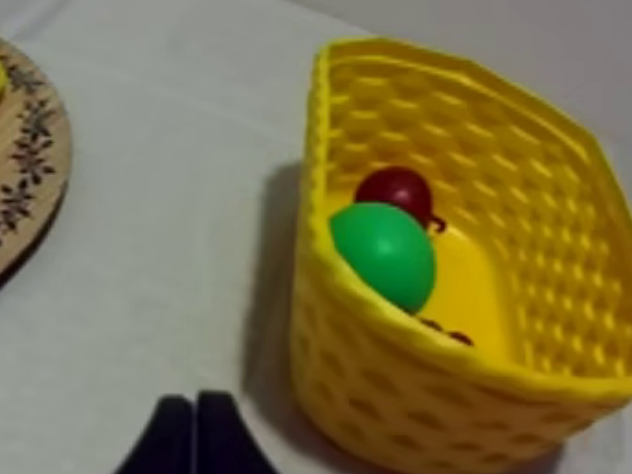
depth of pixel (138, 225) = 36.5 cm
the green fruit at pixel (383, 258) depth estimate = 33.2 cm
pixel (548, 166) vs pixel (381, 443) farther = pixel (548, 166)
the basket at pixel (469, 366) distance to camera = 24.1 cm
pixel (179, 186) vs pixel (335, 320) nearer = pixel (335, 320)
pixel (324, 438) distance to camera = 31.4 cm
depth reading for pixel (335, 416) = 29.4 cm
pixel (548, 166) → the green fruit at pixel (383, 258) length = 14.6 cm
